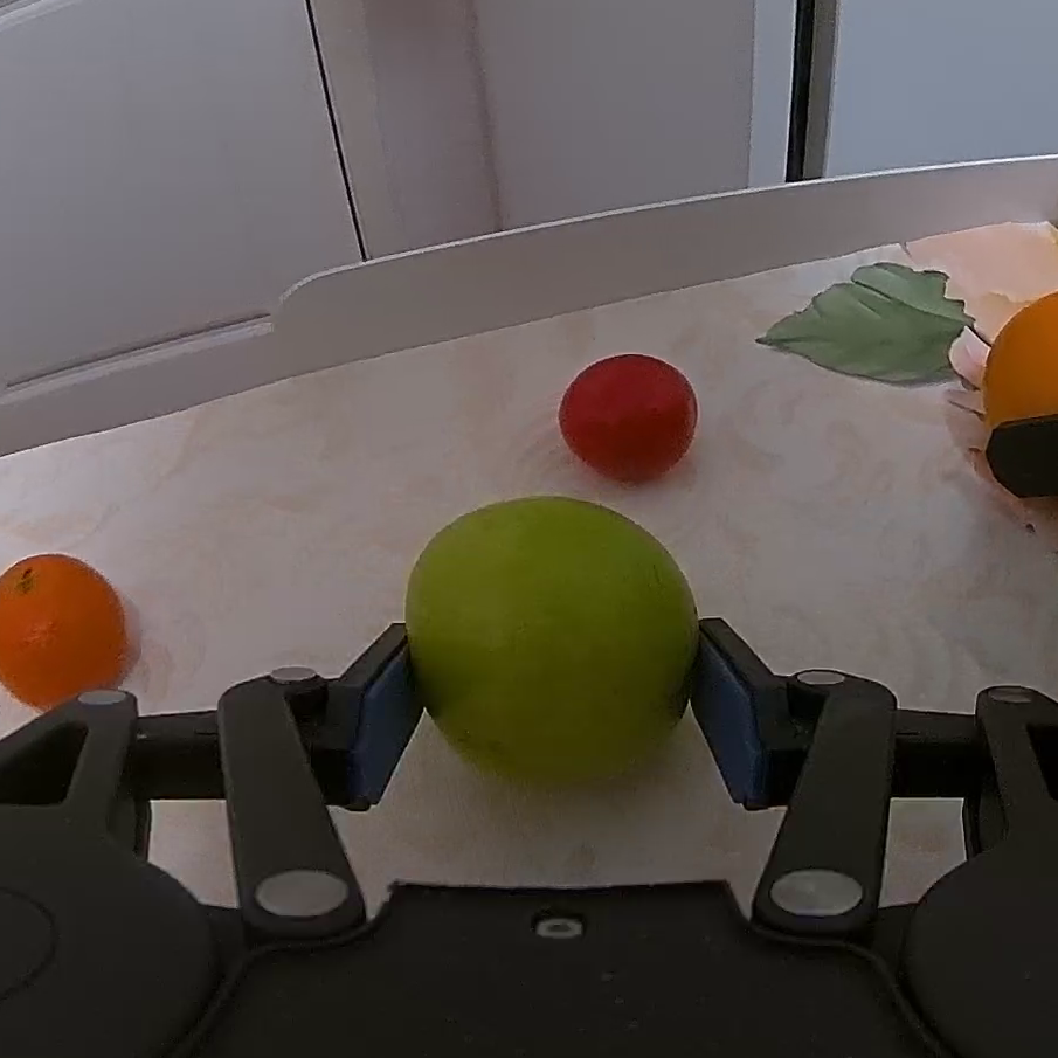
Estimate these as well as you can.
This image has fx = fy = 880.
> How far apart are the small tangerine at (x=53, y=629) and the round green apple at (x=552, y=637) in real space, point to point in inches? Round it. Leave out the unit.
5
> 2.9 inches wide hole, the small red round fruit pass or not
Yes.
> Camera-to-round green apple range in inches? Round it. Leave out the unit.
5
> Which is nearer to the camera, would you say: the small tangerine or the small red round fruit?
small tangerine
